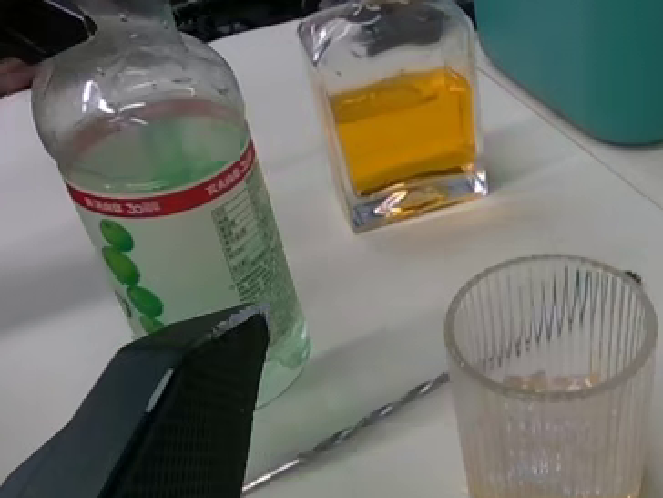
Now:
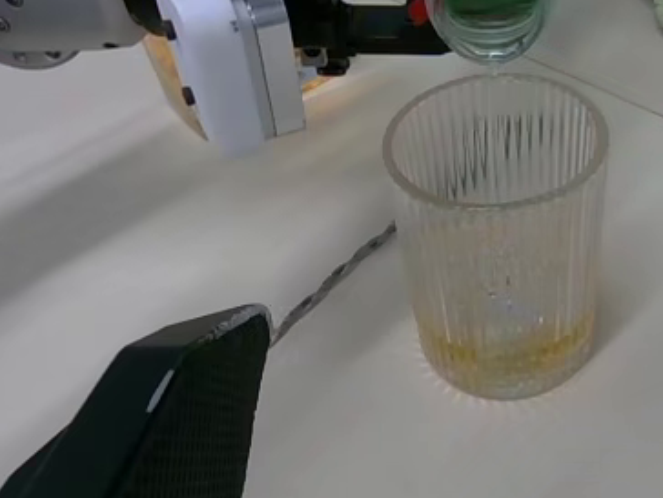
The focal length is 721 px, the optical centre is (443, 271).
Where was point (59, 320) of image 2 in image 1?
hidden
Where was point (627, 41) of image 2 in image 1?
out of view
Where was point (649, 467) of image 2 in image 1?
out of view
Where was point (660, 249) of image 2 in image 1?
out of view
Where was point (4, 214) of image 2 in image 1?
hidden
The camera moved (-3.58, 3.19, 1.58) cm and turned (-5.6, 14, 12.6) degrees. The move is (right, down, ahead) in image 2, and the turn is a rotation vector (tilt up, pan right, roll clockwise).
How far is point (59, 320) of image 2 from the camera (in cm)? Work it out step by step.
Match in image 1: hidden, so can't triangulate
Depth ≈ 30.9 cm
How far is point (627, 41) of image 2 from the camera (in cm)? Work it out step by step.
Match in image 1: out of view, so can't triangulate
Depth ≈ 42.6 cm
